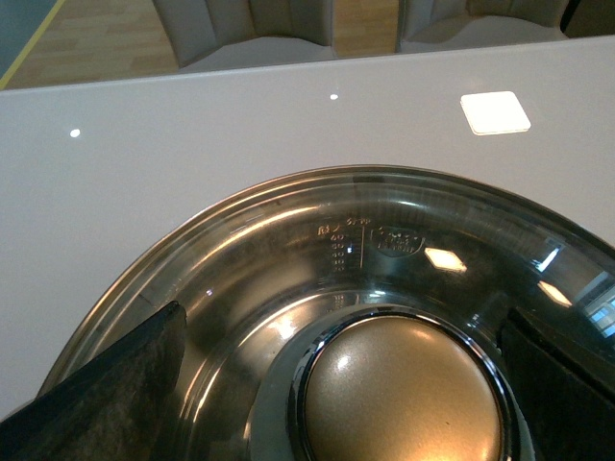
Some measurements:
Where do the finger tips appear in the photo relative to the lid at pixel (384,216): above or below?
below

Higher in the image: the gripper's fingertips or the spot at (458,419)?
the gripper's fingertips

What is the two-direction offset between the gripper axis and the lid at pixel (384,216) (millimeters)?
32 right; 20 down

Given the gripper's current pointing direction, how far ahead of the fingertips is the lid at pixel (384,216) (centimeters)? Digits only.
9.9

